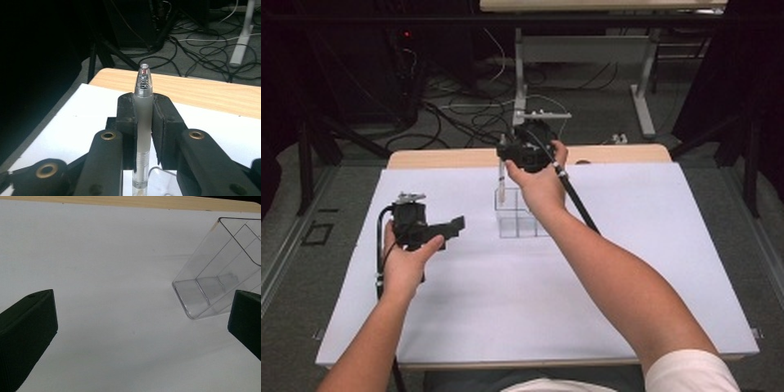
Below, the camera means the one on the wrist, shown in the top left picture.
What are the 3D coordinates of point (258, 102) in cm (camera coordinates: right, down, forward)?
(24.4, 0.9, 34.1)

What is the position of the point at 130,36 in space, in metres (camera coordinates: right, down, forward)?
(0.004, -0.533, 1.531)

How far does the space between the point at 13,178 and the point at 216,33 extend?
1.699 m

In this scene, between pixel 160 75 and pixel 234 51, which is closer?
pixel 160 75

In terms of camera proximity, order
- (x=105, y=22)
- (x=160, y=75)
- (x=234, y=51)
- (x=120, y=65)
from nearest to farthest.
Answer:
(x=160, y=75), (x=234, y=51), (x=105, y=22), (x=120, y=65)

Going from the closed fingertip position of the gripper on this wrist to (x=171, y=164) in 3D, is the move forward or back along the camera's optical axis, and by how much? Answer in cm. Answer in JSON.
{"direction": "back", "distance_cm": 3.2}

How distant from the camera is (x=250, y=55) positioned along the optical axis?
1.246m

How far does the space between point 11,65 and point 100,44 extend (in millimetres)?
682

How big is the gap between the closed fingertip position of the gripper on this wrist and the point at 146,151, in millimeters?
30

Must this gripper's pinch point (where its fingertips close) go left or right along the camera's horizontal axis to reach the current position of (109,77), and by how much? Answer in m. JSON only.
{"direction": "left", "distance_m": 0.070}

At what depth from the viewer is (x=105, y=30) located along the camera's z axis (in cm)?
148.9

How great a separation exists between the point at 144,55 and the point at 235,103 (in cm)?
132.4

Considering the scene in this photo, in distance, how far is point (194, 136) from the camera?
0.073m

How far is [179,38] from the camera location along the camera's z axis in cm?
163.0

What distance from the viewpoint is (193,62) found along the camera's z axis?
1371 mm

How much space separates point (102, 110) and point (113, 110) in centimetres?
3.0

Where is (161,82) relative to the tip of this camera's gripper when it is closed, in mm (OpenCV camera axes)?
(72, -44, 336)

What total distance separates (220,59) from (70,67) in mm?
1095

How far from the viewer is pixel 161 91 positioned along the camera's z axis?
0.430 metres

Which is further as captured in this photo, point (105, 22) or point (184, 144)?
point (105, 22)

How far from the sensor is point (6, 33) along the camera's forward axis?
86.0 cm

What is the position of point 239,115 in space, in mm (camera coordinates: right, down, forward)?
(204, 33, 334)

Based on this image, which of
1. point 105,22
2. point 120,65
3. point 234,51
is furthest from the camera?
point 120,65

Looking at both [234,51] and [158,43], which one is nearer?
[234,51]

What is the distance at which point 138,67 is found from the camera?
1.450 metres

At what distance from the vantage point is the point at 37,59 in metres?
1.011

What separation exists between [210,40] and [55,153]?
1506mm
